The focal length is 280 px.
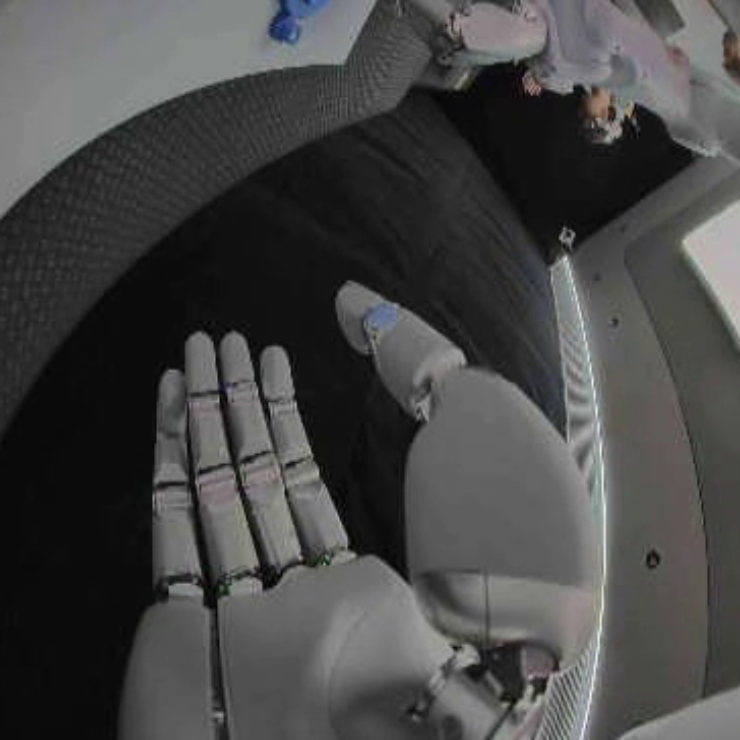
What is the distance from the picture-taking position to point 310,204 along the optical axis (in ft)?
2.932

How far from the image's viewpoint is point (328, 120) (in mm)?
370

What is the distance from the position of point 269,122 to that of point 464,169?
7.488 ft

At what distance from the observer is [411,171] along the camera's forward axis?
143.8 cm

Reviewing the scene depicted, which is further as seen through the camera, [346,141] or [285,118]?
[346,141]

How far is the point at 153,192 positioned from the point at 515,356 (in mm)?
1836

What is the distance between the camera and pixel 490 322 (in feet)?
4.998

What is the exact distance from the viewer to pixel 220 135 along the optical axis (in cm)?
19.6

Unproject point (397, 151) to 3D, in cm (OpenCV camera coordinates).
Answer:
(16.7, -102.0, 141.8)

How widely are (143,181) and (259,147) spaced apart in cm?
15.4

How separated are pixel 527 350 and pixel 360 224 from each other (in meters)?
1.440

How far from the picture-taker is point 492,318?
155.1cm

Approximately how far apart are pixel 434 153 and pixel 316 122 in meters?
1.770

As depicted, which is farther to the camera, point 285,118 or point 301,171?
point 301,171

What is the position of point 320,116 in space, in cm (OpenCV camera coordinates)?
(-6.8, -29.9, 33.8)

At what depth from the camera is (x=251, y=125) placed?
8.86 inches

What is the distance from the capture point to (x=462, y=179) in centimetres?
190.5

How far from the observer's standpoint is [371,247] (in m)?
1.029

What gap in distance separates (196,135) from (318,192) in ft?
2.817

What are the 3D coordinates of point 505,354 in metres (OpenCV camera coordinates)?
(0.810, -0.084, 1.536)
